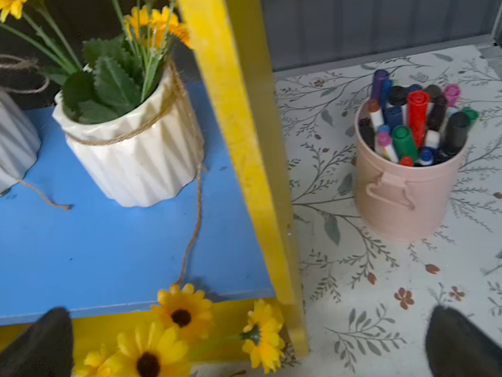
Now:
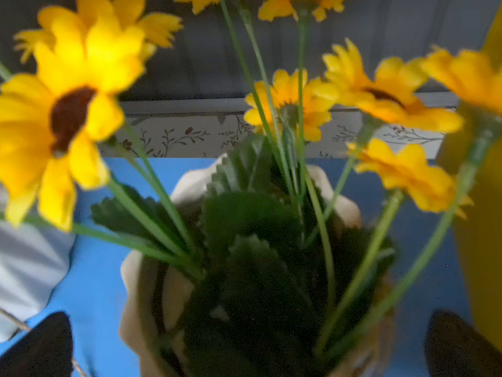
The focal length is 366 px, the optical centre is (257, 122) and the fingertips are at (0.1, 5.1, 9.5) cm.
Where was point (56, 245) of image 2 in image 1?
[27, 140]
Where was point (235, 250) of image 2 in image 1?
[98, 61]
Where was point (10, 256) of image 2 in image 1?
out of view
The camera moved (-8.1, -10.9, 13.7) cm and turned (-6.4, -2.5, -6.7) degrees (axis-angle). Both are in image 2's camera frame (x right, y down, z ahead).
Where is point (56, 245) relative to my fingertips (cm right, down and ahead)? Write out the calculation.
Same point in image 1: (27, 140)
Lens distortion: small
Without the rotation = (27, 140) rotated by (6.4, 2.5, 6.7) degrees = (50, 74)
Parallax in y = 74 - 245 = -171 px
Pixels from centre = 74 - 122 = -48 px
Depth = (focal length * move down - pixels from centre * move ahead) / parallax = (366 * (-10.9) - (-48) * 13.7) / (-171) = (-3989.4 - (-657.6)) / (-171) = -3331.8 / (-171) = 19.5 cm
Right of the camera: about -10.8 cm
Down from the camera: about 6.1 cm
From the fingertips = (right, down, depth) - fingertips = (-10.8, 6.1, 19.5) - (0.1, 5.1, 9.5) = (-10.9, 1.0, 10.0) cm
Would closing now pinch that exact spot? no
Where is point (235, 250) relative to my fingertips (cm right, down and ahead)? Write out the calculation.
Same point in image 1: (98, 61)
Lens distortion: small
Without the rotation = (98, 61) rotated by (6.4, 2.5, 6.7) degrees = (123, 2)
Parallax in y = 2 - 250 = -248 px
Pixels from centre = 2 - 122 = -120 px
Depth = (focal length * move down - pixels from centre * move ahead) / parallax = (366 * (-10.9) - (-120) * 13.7) / (-248) = (-3989.4 - (-1644)) / (-248) = -2345.4 / (-248) = 9.5 cm
Right of the camera: about -0.6 cm
Down from the camera: about 3.1 cm
From the fingertips = (right, down, depth) - fingertips = (-0.6, 3.1, 9.5) - (0.1, 5.1, 9.5) = (-0.7, -2.0, 0.0) cm
Would closing now pinch that exact spot? maybe
